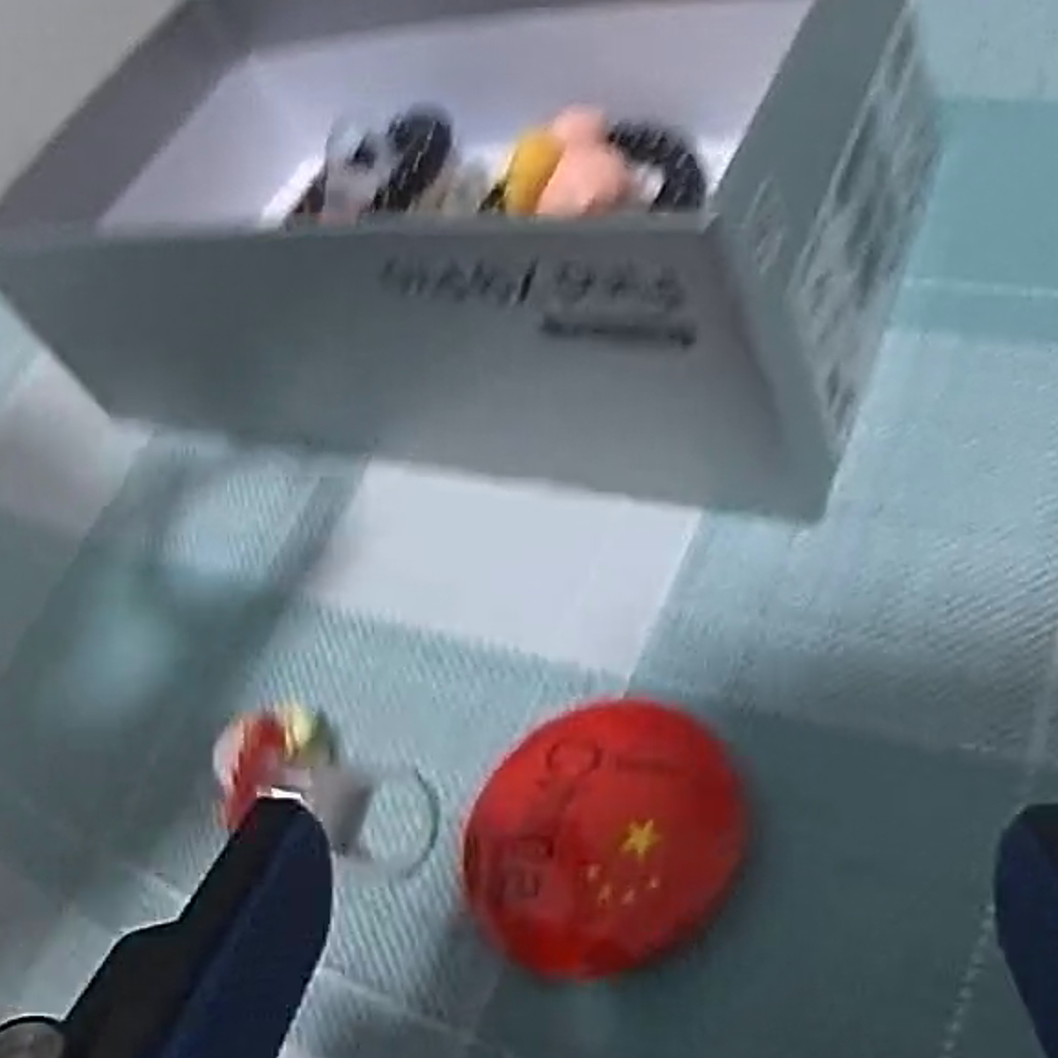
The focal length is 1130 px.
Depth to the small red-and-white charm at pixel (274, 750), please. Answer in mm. 174 mm
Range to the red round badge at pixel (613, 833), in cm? 14.9 cm
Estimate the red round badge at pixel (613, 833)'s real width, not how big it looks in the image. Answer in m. 0.042 m
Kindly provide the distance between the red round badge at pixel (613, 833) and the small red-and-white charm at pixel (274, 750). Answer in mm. 62 mm
